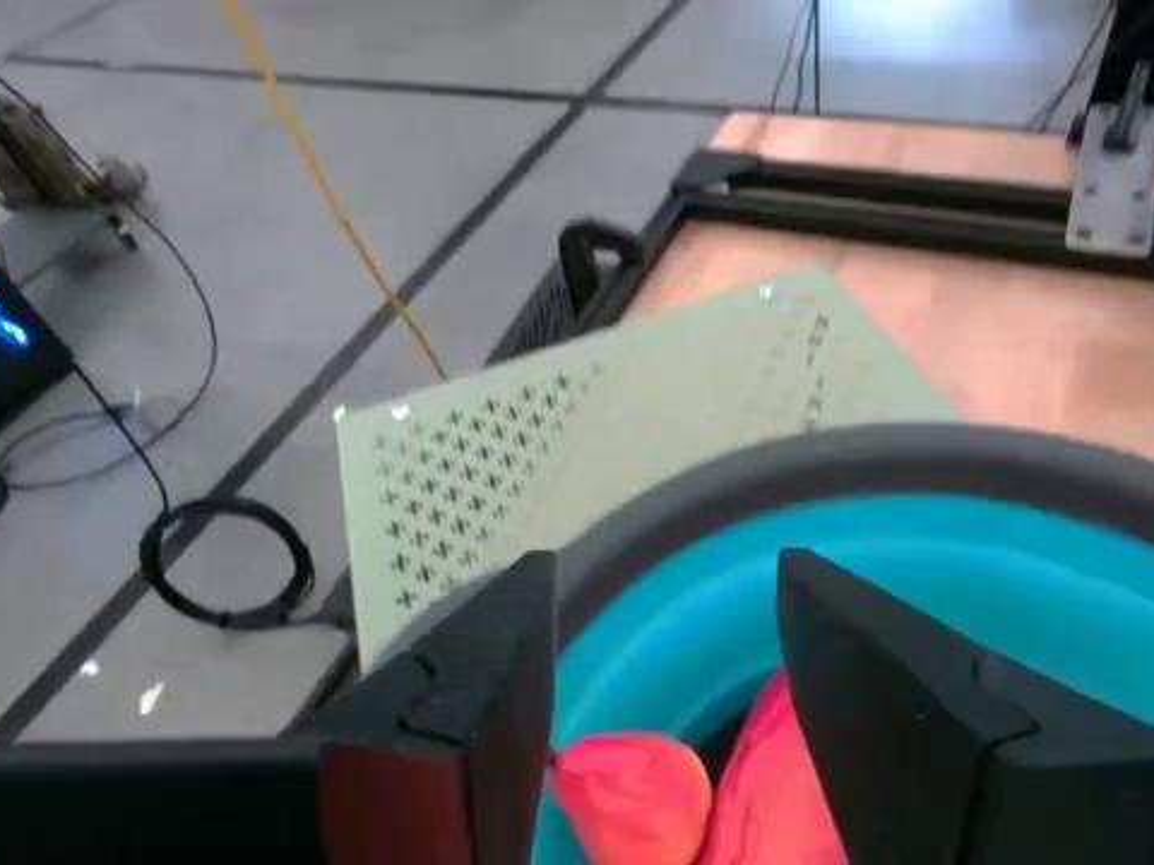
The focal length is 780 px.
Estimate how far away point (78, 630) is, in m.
1.537
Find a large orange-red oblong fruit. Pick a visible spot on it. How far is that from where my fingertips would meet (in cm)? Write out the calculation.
Where the fingertips would meet: at (662, 576), depth ≈ 11.0 cm
Large orange-red oblong fruit: at (628, 777), depth ≈ 15.6 cm
Ahead = object depth - fingertip depth = 15.6 - 11.0 = 4.6 cm
Right of the fingertips ≈ -0.2 cm
Down from the fingertips ≈ 4.9 cm
Total distance = √(ahead² + right² + down²) = √(4.6² + (-0.2)² + 4.9²) = 6.7 cm
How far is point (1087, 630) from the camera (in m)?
0.181
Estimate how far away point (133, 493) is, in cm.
177.8
